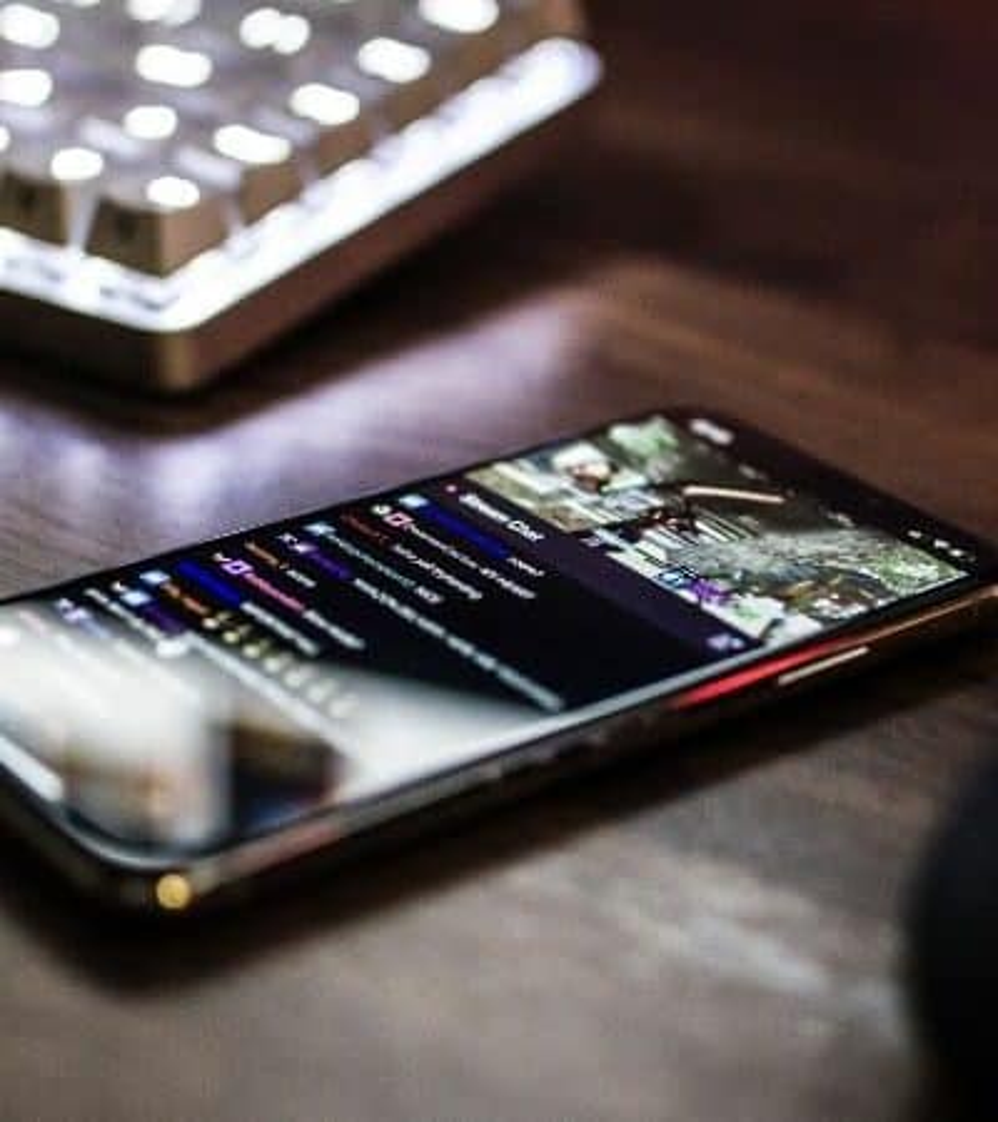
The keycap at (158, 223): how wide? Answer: approx. 16 millimetres
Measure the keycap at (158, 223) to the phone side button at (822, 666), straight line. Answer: approx. 145 millimetres
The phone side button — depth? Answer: approx. 479 millimetres
